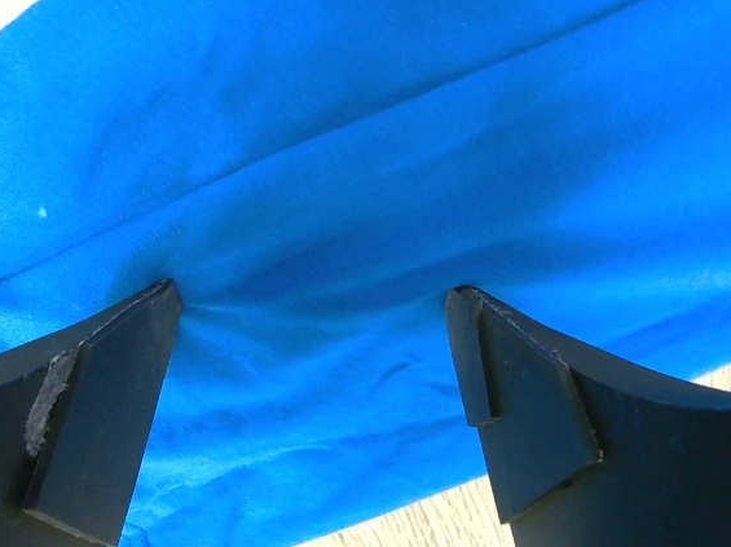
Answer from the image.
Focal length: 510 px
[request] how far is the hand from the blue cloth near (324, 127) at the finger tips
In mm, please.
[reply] 49 millimeters
